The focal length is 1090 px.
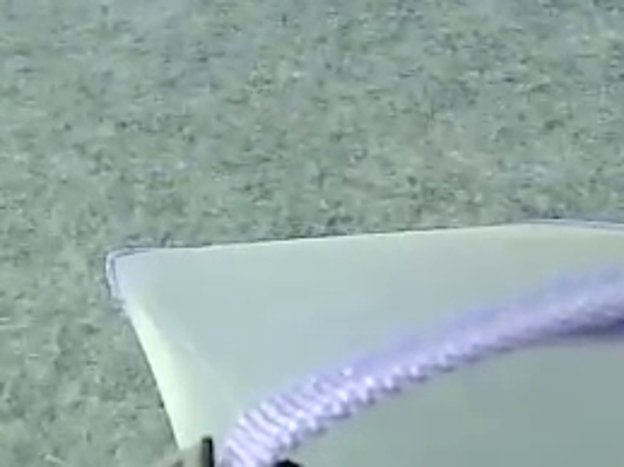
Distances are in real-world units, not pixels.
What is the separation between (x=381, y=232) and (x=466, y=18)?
0.322ft

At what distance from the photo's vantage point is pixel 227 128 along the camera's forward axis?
373 mm

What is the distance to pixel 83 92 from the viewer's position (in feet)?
1.278

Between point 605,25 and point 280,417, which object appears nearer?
point 280,417

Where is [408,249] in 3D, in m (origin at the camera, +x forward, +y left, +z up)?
(0.331, -0.029, -0.005)

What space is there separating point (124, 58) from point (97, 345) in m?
0.120

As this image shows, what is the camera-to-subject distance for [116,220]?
353mm

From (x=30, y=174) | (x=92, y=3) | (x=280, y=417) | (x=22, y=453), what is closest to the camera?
(x=280, y=417)

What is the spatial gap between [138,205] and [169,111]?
4.1 centimetres

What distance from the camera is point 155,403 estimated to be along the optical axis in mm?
310

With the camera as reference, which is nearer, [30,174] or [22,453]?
[22,453]

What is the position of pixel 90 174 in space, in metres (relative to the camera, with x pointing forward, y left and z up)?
(0.367, 0.075, 0.020)

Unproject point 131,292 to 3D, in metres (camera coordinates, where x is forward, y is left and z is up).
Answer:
(0.333, 0.056, -0.018)

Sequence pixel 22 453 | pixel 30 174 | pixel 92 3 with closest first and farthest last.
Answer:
pixel 22 453, pixel 30 174, pixel 92 3

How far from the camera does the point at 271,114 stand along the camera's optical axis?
0.375m

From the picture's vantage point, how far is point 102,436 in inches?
12.09

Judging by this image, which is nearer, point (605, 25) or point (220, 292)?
point (220, 292)

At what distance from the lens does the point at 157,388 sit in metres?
0.313

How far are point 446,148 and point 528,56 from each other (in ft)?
0.162

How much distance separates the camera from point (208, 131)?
0.373 meters

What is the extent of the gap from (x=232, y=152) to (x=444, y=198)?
0.240 ft

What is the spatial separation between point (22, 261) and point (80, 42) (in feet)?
0.321

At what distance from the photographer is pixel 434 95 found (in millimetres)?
374
